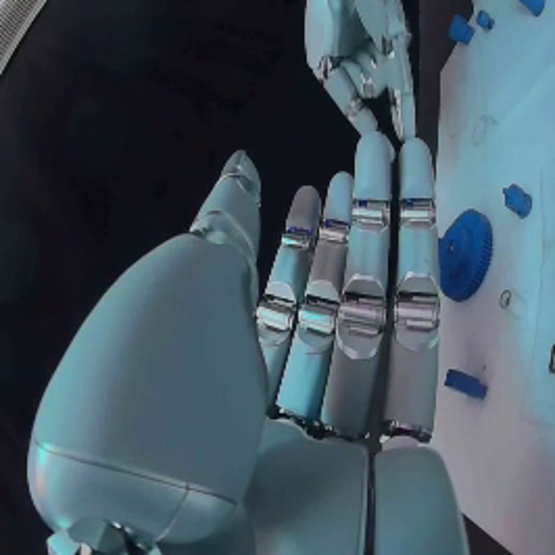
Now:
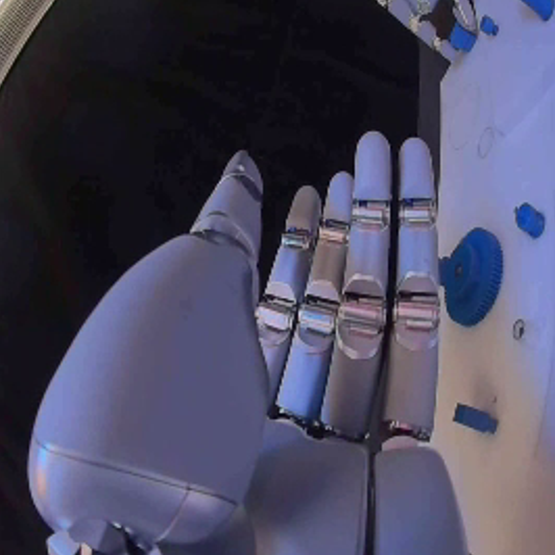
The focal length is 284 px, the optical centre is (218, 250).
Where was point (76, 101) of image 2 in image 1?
[79, 85]
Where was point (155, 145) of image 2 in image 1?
[158, 129]
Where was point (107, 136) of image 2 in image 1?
[110, 120]
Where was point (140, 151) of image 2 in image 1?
[144, 135]
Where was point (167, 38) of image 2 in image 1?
[171, 24]
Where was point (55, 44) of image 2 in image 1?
[58, 29]
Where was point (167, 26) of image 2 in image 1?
[171, 12]
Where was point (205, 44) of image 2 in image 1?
[208, 31]
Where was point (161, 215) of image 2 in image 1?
[164, 198]
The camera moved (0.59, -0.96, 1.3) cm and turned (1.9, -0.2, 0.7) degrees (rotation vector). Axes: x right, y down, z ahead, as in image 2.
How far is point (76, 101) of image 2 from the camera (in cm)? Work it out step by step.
Match in image 1: (79, 85)
Lens distortion: too large to triangulate
Estimated depth ≈ 80.6 cm
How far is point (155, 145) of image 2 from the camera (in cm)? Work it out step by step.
Match in image 1: (158, 129)
Lens distortion: too large to triangulate
Estimated depth ≈ 71.0 cm
